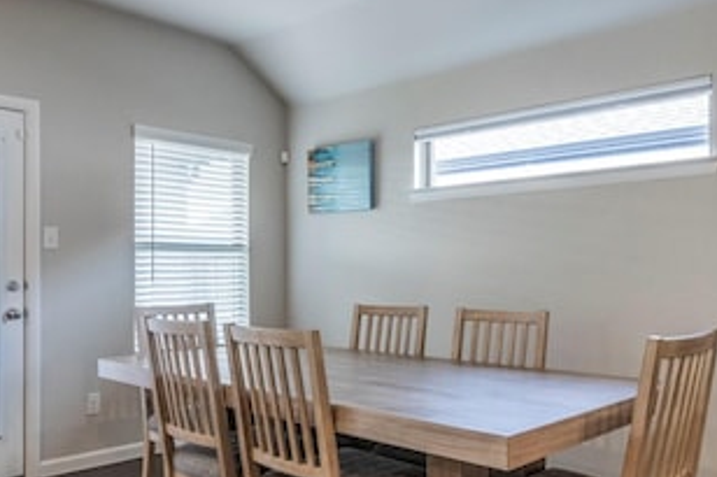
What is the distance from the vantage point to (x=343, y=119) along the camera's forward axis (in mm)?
4712

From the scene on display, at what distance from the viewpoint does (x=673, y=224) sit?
3.09 m

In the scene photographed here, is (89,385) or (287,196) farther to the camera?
(287,196)

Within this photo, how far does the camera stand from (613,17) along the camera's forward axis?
332cm

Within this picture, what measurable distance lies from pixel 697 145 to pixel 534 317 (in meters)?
1.14

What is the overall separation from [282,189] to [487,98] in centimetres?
180

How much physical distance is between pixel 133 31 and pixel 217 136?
790 millimetres

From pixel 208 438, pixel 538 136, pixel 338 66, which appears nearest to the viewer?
pixel 208 438

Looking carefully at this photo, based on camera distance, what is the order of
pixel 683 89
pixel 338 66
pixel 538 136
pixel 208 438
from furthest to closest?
1. pixel 338 66
2. pixel 538 136
3. pixel 683 89
4. pixel 208 438

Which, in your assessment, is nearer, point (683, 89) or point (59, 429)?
point (683, 89)

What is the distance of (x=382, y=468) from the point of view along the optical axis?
2.21 metres

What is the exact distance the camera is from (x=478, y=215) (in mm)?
3862

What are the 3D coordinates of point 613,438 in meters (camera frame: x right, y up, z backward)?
(1.25, -0.98, -3.25)

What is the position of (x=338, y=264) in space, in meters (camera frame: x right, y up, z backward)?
(-0.12, -0.18, -4.69)

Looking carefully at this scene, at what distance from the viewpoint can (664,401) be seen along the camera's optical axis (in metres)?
1.66

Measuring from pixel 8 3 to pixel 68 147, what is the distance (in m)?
0.78

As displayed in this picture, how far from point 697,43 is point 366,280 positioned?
91.2 inches

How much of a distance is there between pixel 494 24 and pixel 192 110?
2.00m

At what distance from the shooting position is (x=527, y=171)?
3.72m

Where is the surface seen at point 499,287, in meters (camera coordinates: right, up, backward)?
(0.77, -0.27, -3.73)

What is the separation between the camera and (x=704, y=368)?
71.4 inches

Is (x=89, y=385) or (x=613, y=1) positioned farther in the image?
(x=89, y=385)

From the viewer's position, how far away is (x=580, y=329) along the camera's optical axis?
3.36 metres
